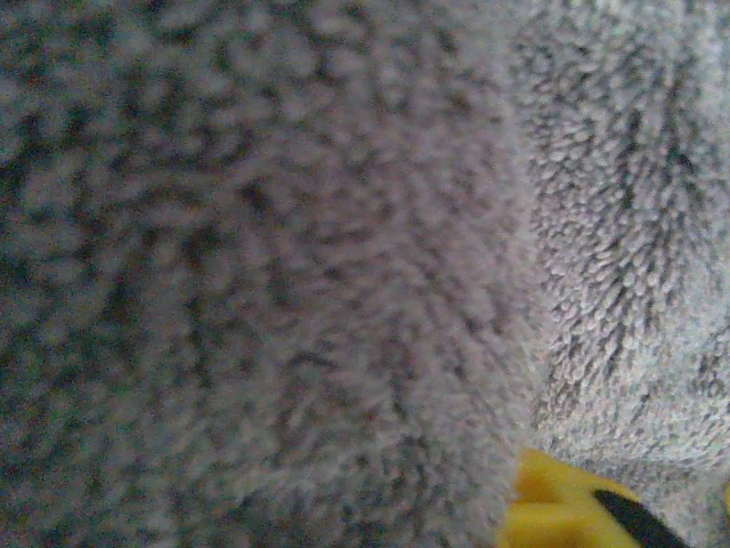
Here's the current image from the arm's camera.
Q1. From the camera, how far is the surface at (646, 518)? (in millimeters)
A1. The depth is 57 millimetres.

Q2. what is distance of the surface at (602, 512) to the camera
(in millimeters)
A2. It's roughly 58 millimetres from the lens.

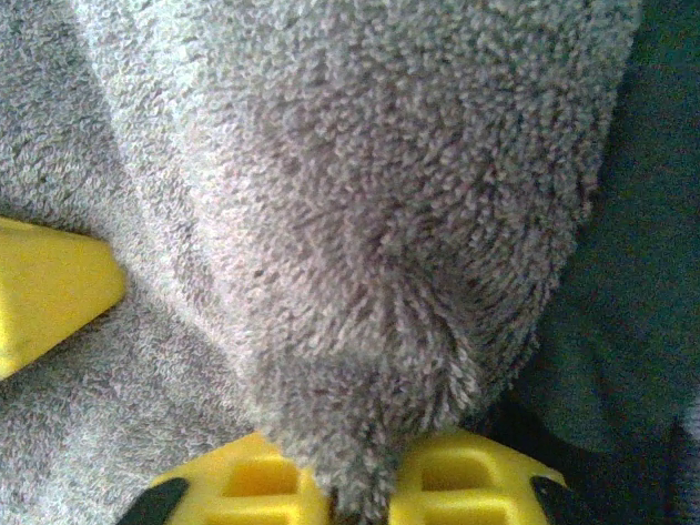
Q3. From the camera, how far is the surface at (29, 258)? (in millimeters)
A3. The depth is 99 millimetres.

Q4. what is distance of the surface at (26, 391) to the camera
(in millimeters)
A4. It's roughly 123 millimetres from the lens.

